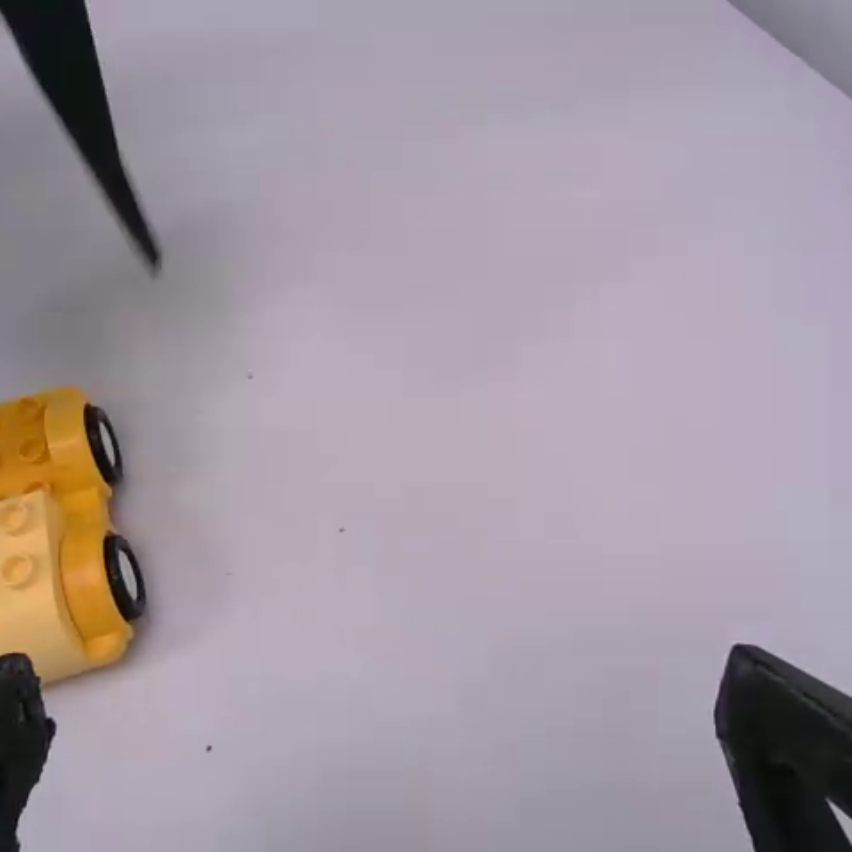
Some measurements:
Would the yellow car survive a crop that discards the left half of the image?
=> No
If a tag for the gripper must sit beside it facing the yellow car, should it go on the gripper's right or left side?
=> Left
